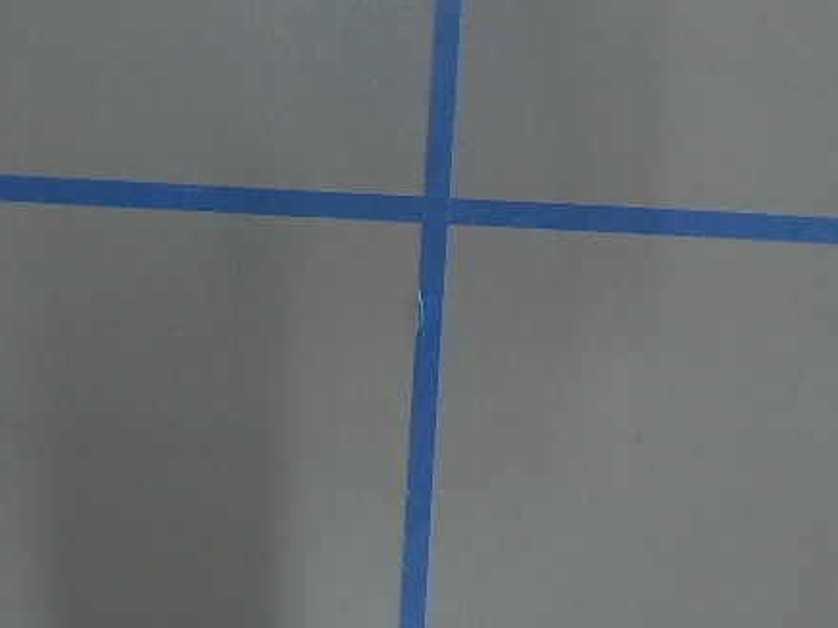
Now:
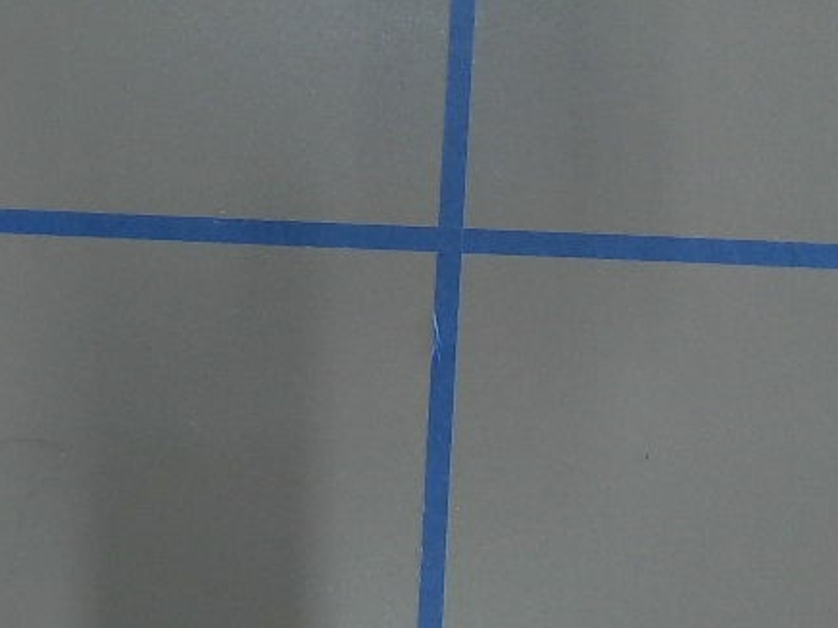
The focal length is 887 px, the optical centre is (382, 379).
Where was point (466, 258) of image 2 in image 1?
[452, 229]
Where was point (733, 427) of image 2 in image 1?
[727, 408]
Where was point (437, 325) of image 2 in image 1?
[421, 300]
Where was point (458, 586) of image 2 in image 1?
[442, 572]
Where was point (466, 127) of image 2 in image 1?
[453, 91]
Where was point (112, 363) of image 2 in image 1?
[77, 339]
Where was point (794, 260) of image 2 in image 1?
[794, 234]
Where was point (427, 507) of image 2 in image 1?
[410, 491]
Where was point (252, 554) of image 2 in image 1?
[227, 539]
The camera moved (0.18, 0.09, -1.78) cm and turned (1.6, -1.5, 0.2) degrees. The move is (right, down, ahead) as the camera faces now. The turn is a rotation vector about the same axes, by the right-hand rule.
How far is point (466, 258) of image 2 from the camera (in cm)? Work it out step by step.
Same point in image 1: (452, 229)
Lens distortion: small
Without the rotation = (452, 229) rotated by (-1.6, 1.5, -0.2) degrees = (475, 254)
Parallax in x = 475 - 466 = 9 px, too small to triangulate
Depth ≈ 37.2 cm
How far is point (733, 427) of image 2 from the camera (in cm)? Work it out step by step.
Same point in image 1: (727, 408)
Lens distortion: small
Without the rotation = (727, 408) rotated by (-1.6, 1.5, -0.2) degrees = (755, 432)
Parallax in x = 755 - 733 = 22 px
Pixels from centre = 755 - 382 = 373 px
Depth = (focal length * move right - pixels from centre * move ahead) / parallax = (887 * 0.18 - 373 * (-1.78)) / 22 = (159.66 - (-663.94)) / 22 = 823.6 / 22 = 37.4 cm
